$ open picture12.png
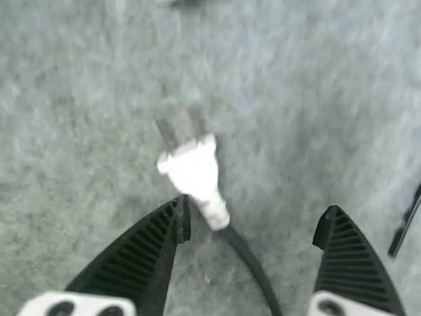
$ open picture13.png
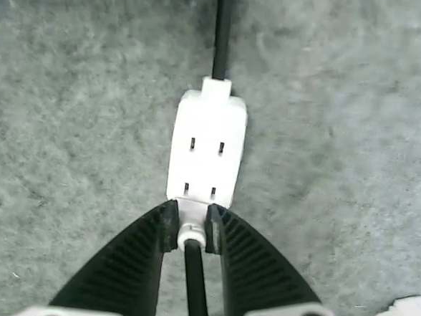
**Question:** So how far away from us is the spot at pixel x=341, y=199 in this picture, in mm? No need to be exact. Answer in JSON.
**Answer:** {"value_mm": 169}

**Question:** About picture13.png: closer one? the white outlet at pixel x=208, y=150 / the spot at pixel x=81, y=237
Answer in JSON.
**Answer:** {"value": "white outlet at pixel x=208, y=150"}

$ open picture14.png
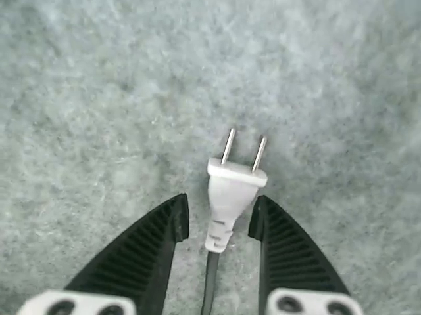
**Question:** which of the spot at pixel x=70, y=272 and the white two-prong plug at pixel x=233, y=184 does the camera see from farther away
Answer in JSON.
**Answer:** {"value": "spot at pixel x=70, y=272"}

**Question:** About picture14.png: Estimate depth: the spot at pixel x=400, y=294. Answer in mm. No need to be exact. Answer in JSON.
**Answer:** {"value_mm": 159}

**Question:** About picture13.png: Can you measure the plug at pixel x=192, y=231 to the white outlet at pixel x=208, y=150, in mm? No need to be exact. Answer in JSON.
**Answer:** {"value_mm": 38}

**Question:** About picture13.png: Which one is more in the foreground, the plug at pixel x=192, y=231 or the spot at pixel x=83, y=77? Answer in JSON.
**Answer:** {"value": "plug at pixel x=192, y=231"}

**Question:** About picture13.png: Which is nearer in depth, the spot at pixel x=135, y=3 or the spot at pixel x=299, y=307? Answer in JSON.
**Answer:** {"value": "spot at pixel x=299, y=307"}

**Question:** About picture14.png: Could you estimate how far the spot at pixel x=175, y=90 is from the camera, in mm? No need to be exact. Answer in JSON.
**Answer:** {"value_mm": 112}

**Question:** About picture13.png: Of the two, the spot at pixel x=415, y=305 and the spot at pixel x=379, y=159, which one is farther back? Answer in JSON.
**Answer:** {"value": "spot at pixel x=415, y=305"}

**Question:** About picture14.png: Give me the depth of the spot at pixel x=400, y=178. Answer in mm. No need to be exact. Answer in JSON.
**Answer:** {"value_mm": 129}

